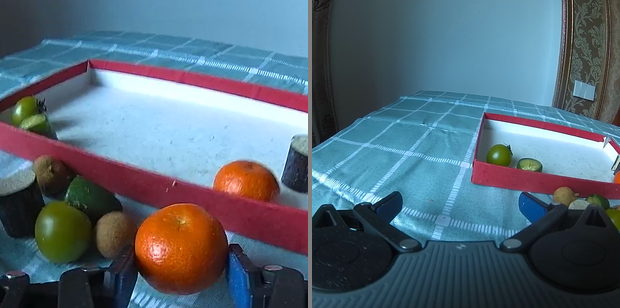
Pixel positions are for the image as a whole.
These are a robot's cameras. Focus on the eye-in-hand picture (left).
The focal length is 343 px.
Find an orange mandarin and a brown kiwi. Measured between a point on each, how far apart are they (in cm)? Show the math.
Orange mandarin: pixel (180, 247), depth ~ 12.2 cm
Brown kiwi: pixel (115, 233), depth ~ 18.4 cm
Gap across the image ~ 3.7 cm
Depth gap = 18.4 - 12.2 = 6.2 cm
Straight-line distance = sqrt(gap across the image**2 + depth gap**2) = sqrt(3.7**2 + 6.2**2) = 7.2 cm
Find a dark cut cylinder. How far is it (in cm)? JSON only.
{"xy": [305, 163], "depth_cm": 23.6}
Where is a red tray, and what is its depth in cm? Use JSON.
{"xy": [257, 214], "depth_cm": 19.5}
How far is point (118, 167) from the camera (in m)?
0.220
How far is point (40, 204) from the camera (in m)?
0.205
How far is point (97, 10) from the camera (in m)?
0.889
